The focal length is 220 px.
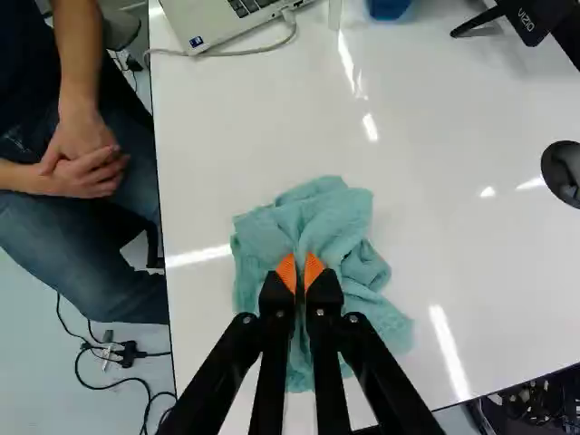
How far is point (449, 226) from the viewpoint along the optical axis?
0.242 metres

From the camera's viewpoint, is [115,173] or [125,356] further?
[125,356]

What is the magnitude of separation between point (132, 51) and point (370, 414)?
5.798 feet

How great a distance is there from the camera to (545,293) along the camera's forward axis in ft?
0.719

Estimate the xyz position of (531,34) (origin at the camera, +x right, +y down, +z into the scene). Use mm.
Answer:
(274, -225, 237)

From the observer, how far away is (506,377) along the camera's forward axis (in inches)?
8.03

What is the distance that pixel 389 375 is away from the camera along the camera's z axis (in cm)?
9.3

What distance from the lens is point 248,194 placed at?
0.266 m

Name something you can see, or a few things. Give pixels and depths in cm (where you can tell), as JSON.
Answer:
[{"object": "round black disc", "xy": [564, 173]}, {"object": "towel", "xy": [317, 213], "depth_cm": 19.1}, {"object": "laptop", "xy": [222, 20], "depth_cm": 32.4}, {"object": "tabletop", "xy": [453, 236], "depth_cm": 23.9}]

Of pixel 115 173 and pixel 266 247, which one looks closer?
pixel 266 247

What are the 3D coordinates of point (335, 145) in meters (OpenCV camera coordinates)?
(0.047, -0.102, 0.275)

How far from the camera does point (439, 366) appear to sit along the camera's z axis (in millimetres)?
210

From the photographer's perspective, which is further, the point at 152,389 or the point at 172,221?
the point at 152,389

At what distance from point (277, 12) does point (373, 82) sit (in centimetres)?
18.6

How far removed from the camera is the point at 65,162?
0.398 m

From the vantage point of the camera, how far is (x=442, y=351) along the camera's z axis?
8.39 inches

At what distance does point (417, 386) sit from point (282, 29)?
491 mm

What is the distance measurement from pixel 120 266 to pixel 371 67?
2.206 feet
